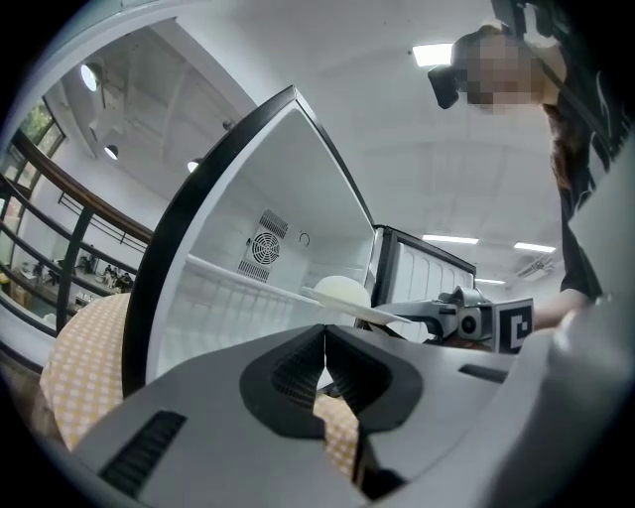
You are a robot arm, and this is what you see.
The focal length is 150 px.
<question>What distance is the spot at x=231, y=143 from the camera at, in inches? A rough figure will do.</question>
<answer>Estimated at 4 in.</answer>
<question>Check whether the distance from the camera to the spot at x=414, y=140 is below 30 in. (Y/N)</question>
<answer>N</answer>
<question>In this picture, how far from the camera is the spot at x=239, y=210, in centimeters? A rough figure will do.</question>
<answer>Estimated at 31 cm.</answer>
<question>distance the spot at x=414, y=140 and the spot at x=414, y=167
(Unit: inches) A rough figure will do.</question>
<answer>Close to 22 in.</answer>
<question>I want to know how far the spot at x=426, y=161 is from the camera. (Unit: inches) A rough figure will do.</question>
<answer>83 in from the camera.</answer>
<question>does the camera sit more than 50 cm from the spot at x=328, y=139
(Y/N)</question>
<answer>N</answer>
